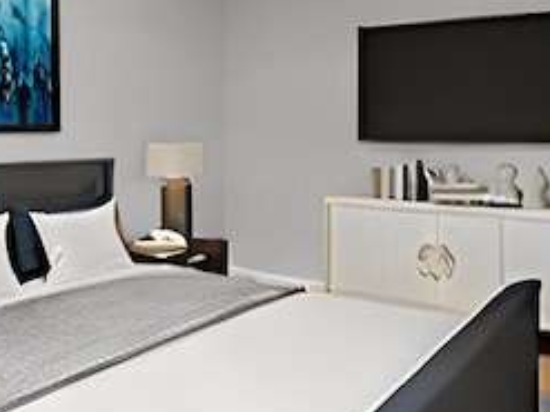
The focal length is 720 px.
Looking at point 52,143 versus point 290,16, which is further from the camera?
point 290,16

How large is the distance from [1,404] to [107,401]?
298 millimetres

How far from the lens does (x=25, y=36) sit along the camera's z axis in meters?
3.81

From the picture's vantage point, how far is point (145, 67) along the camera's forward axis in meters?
4.80

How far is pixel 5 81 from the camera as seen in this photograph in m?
3.71

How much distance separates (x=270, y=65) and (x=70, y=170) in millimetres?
2072

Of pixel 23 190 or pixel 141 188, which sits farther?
pixel 141 188

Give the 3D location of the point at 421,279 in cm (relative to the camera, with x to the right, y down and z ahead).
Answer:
(90, 45, 476)

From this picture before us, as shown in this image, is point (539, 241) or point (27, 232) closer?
point (27, 232)

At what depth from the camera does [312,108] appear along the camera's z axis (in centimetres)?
545

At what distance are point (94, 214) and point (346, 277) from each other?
199 centimetres

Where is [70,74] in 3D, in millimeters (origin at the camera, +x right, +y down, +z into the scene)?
(-1245, -796, 4172)

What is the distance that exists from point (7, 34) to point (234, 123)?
235 cm

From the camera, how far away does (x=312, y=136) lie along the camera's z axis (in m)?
5.48

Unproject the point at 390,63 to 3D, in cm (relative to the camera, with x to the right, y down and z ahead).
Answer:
(80, -102, 513)

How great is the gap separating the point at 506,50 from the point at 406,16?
0.71 m

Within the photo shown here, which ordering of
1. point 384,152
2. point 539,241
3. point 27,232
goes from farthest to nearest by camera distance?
point 384,152, point 539,241, point 27,232

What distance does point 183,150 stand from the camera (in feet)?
15.2

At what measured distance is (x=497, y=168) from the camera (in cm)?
489

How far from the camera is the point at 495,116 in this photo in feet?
15.8

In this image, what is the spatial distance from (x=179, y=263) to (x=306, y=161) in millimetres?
1629

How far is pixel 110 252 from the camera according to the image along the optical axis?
361 cm

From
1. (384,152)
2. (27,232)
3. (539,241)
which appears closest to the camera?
(27,232)
